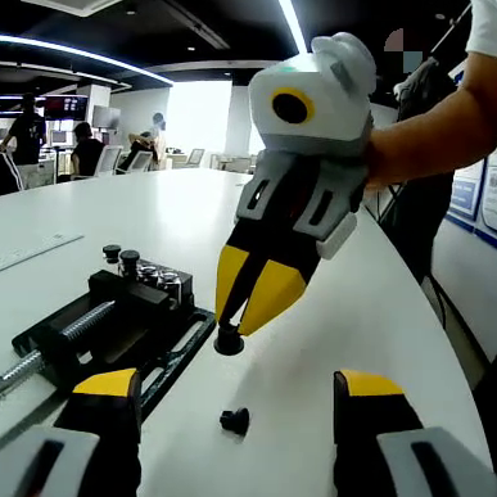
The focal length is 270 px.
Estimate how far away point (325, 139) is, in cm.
15.6
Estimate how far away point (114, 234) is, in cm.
44.2
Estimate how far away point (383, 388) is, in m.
0.083
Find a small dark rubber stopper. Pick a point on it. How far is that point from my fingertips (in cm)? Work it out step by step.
Where the fingertips would meet: pixel (256, 379), depth ≈ 11.6 cm
Small dark rubber stopper: pixel (227, 343), depth ≈ 15.3 cm
Ahead = object depth - fingertip depth = 15.3 - 11.6 = 3.7 cm
Right of the fingertips ≈ -1.6 cm
Down from the fingertips ≈ -0.5 cm
Total distance = √(ahead² + right² + down²) = √(3.7² + (-1.6)² + (-0.5)²) = 4.1 cm
